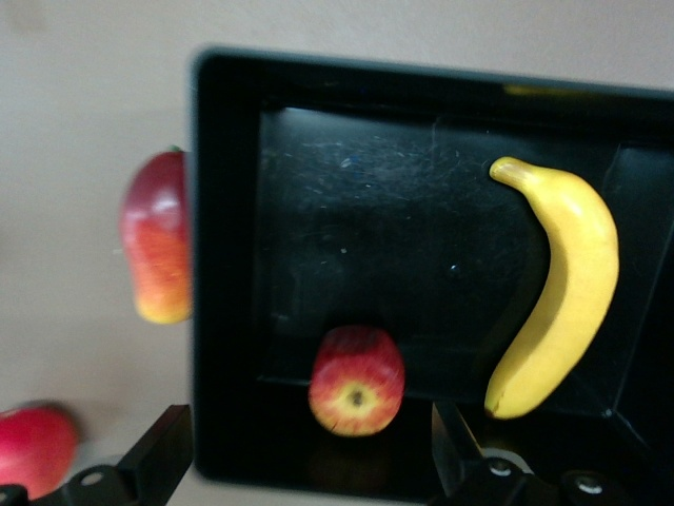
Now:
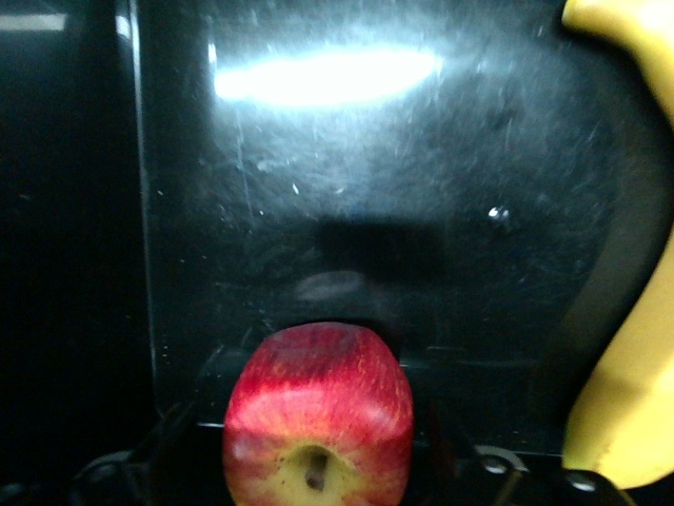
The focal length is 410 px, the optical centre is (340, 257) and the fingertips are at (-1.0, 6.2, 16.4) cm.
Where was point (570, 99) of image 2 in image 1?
[493, 212]
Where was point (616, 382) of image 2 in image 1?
[511, 360]
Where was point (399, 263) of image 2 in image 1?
[399, 292]
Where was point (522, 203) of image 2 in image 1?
[467, 264]
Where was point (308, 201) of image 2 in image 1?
[349, 257]
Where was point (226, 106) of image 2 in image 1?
[307, 205]
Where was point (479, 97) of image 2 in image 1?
[446, 208]
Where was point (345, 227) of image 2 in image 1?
[370, 272]
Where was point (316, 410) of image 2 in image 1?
[359, 368]
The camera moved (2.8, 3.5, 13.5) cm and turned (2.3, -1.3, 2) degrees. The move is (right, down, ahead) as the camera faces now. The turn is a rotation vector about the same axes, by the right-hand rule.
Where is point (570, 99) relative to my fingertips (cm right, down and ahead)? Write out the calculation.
Same point in image 1: (493, 212)
Lens distortion: small
Without the rotation = (493, 212) rotated by (-2.3, 1.3, -2) degrees = (502, 223)
Parallax in y = 223 - 99 = 124 px
Pixels from centre = 223 - 257 = -34 px
Depth = (focal length * move down - pixels from centre * move ahead) / parallax = (410 * 3.5 - (-34) * 13.5) / 124 = (1435 - (-459)) / 124 = 1894 / 124 = 15.3 cm
Right of the camera ≈ 8.7 cm
Down from the camera ≈ -6.0 cm
From the fingertips = (right, down, depth) - fingertips = (8.7, -6.0, 15.3) - (-1.0, 6.2, 16.4) = (9.7, -12.2, -1.1) cm
Between the fingers? no
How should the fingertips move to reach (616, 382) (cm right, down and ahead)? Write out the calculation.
Same point in image 1: (511, 360)
Lens distortion: small
Without the rotation = (511, 360) rotated by (-2.3, 1.3, -2) degrees = (528, 372)
Parallax in x = 528 - 616 = -88 px
Pixels from centre = 528 - 340 = 188 px
Depth = (focal length * move right - pixels from centre * move ahead) / parallax = (410 * 2.8 - 188 * 13.5) / (-88) = (1148 - 2538) / (-88) = -1390 / (-88) = 15.8 cm
Right of the camera ≈ 10.8 cm
Down from the camera ≈ 4.9 cm
From the fingertips = (right, down, depth) - fingertips = (10.8, 4.9, 15.8) - (-1.0, 6.2, 16.4) = (11.8, -1.3, -0.6) cm
Between the fingers? no
